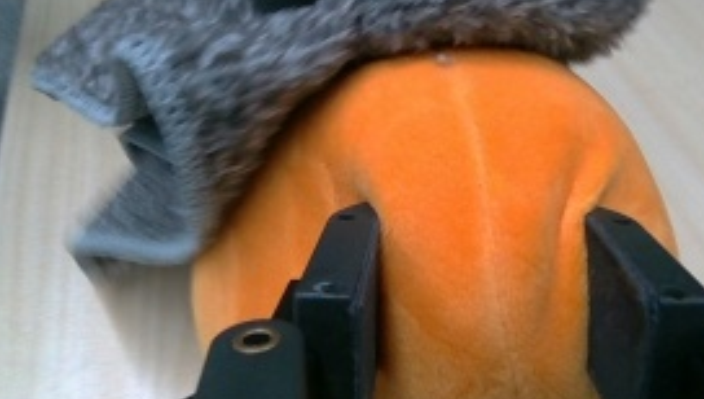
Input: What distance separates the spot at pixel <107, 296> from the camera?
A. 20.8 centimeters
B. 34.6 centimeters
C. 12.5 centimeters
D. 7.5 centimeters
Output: A
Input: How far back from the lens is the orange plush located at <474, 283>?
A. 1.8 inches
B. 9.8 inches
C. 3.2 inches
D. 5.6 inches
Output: C
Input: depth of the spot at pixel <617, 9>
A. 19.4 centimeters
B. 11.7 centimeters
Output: B
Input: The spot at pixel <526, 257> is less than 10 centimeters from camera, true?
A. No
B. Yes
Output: B
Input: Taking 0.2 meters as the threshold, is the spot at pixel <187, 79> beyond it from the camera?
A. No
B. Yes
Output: A
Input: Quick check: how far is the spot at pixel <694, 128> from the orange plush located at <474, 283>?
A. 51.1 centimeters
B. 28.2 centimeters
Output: B
